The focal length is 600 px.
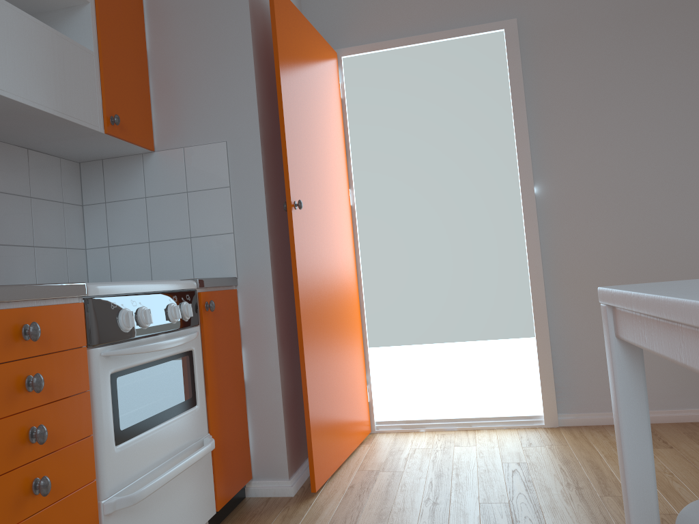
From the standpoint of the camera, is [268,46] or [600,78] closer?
[268,46]

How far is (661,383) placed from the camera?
9.54 ft

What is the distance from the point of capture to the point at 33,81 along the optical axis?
1827 millimetres

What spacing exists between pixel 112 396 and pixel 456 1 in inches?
104

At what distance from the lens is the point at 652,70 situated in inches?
116

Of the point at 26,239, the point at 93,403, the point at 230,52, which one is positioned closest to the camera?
the point at 93,403

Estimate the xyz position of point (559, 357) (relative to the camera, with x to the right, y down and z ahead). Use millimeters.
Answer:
(1135, 511, 3011)

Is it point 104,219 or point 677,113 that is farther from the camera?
point 677,113

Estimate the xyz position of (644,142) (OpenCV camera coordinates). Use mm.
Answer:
(1526, -551, 2946)

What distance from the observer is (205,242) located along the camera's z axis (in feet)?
8.03

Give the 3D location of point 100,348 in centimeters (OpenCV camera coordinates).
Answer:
(-57, 23, 149)

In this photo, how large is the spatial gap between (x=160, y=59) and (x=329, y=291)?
122 cm

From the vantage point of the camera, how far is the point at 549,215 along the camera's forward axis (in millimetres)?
3035

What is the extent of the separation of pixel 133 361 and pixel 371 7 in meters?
2.42

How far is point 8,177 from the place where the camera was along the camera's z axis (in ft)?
7.12

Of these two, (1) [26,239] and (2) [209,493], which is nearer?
(2) [209,493]

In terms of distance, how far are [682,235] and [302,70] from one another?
196 cm

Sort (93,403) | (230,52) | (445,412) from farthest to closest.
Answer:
(445,412) → (230,52) → (93,403)

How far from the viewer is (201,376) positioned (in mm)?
2016

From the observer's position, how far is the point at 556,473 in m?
2.32

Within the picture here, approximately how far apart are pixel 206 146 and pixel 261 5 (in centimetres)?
69

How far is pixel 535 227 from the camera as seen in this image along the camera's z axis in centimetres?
302

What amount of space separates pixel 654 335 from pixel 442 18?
2851mm
